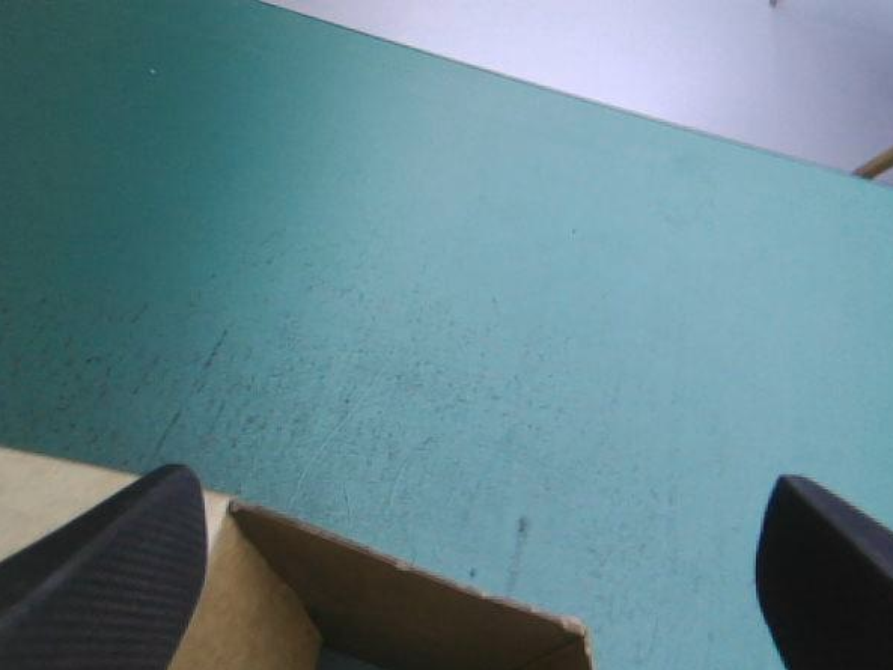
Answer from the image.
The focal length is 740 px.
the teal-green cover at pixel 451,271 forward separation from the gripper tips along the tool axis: 36.1 centimeters.
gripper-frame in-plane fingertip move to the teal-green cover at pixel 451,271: 1.9 centimeters to the left, 6.4 centimeters down.
